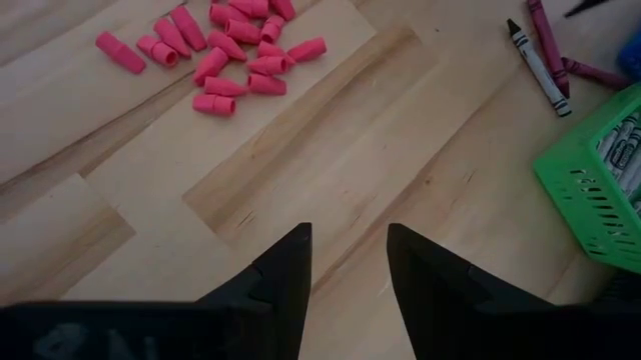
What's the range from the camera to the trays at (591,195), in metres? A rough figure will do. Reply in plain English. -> About 0.21 m from the camera.
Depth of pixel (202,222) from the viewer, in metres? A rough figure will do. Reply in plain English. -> The depth is 0.19 m.
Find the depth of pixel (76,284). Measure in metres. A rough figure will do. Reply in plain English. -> About 0.17 m from the camera.
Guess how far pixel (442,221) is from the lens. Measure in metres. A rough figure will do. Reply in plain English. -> 0.23 m or so.
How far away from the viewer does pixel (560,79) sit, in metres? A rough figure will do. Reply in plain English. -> I'd estimate 0.26 m.
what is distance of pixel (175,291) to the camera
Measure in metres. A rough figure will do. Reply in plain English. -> Its depth is about 0.18 m.
